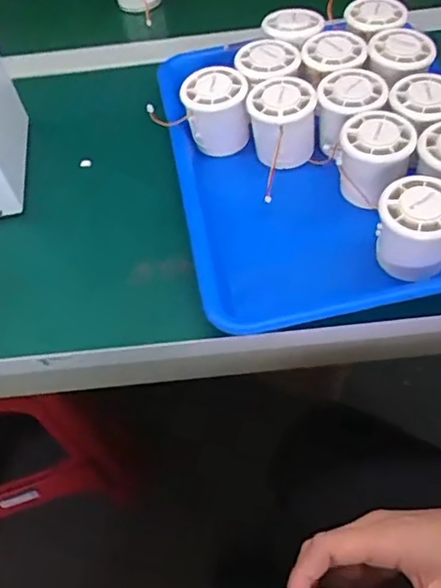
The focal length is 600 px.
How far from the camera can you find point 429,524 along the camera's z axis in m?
0.361

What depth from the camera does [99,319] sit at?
507 mm

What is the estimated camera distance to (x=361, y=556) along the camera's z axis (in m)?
0.356

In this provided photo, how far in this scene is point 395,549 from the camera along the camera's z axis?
13.89 inches

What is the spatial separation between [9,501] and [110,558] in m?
0.268

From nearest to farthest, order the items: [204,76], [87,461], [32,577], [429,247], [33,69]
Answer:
1. [429,247]
2. [204,76]
3. [33,69]
4. [87,461]
5. [32,577]

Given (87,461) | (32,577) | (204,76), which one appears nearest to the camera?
(204,76)

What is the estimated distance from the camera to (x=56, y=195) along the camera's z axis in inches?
21.27

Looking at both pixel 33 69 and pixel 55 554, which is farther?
pixel 55 554

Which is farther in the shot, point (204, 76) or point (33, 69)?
point (33, 69)

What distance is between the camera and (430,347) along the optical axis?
0.452 metres

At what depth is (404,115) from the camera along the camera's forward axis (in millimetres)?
457

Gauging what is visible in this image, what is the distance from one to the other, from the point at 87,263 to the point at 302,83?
0.235m

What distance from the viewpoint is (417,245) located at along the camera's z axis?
0.396 meters

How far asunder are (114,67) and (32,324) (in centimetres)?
29.9

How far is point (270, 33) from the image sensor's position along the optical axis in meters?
0.535

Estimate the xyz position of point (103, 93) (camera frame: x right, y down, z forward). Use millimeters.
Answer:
(-117, -201, 605)

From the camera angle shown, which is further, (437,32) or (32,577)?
(32,577)

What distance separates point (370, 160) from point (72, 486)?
78.7cm

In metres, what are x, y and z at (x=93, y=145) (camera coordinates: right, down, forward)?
(-0.118, -0.138, 0.562)

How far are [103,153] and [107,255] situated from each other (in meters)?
0.104

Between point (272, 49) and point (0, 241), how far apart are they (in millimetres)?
288

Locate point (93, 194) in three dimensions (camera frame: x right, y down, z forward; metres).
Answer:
(-0.114, -0.090, 0.542)
